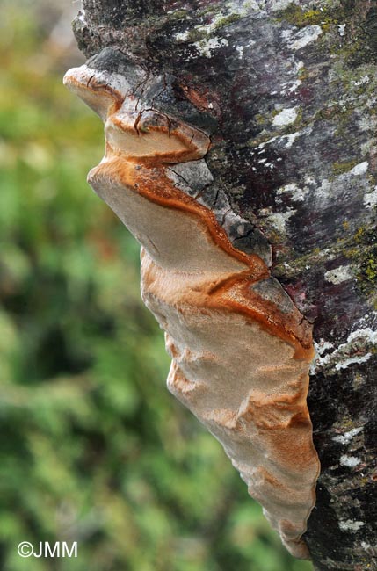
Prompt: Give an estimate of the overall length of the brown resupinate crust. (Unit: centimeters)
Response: 12.8

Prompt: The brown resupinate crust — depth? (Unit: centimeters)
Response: 25.2

